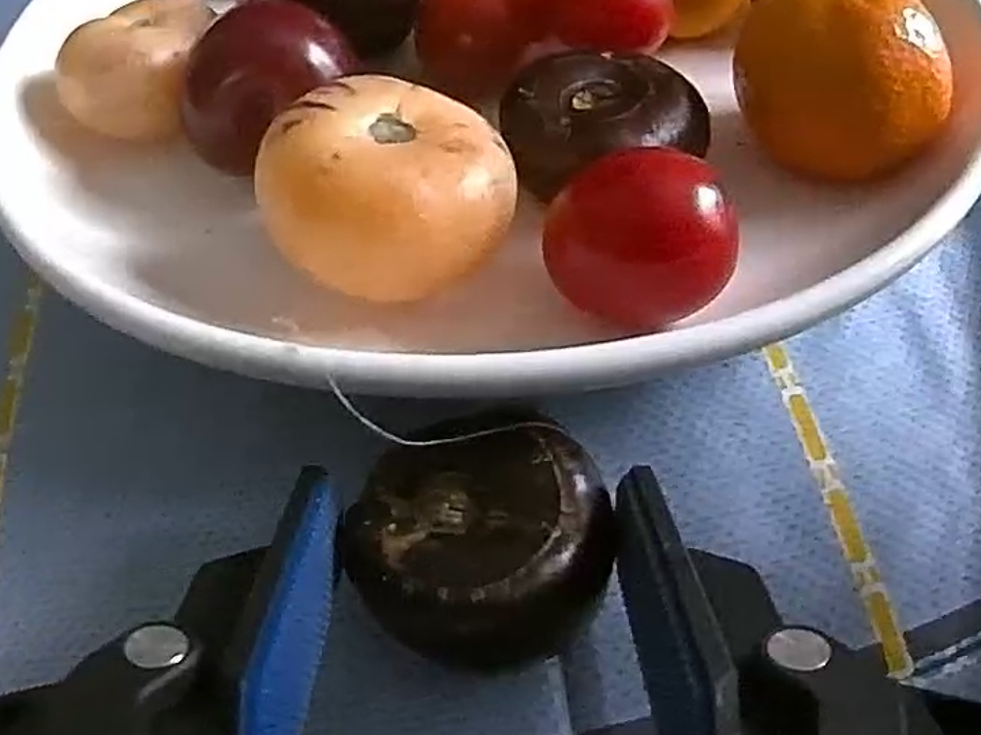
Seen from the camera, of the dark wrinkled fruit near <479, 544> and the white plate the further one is the white plate.
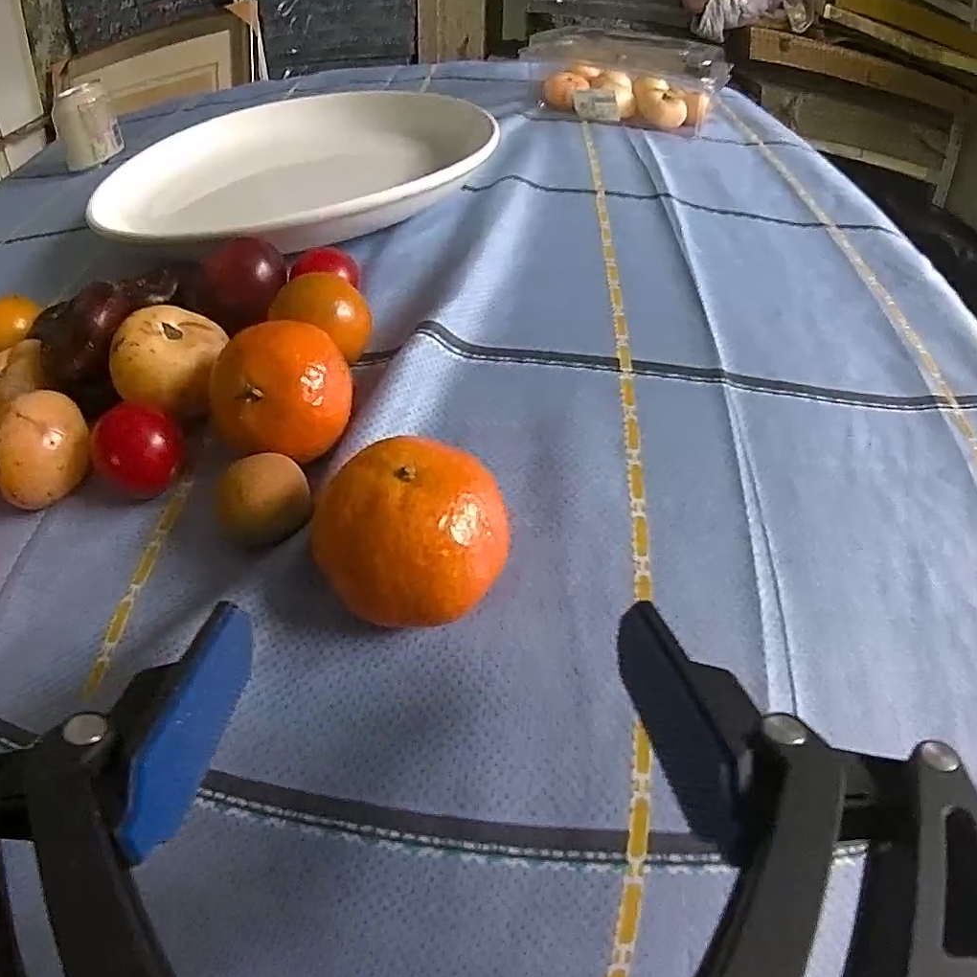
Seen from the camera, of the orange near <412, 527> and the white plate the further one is the white plate.
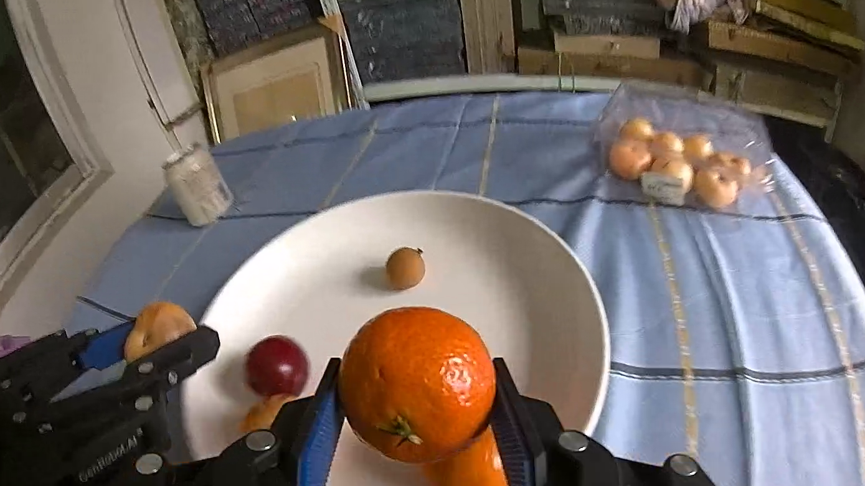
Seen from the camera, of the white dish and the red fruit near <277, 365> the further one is the white dish.
